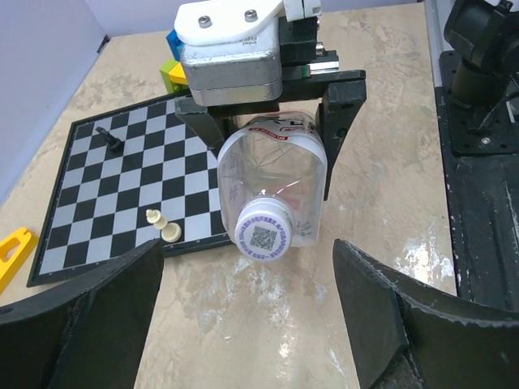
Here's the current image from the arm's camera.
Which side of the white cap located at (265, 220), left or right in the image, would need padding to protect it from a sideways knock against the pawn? left
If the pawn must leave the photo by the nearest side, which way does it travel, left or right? left
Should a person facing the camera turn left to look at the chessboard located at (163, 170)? no
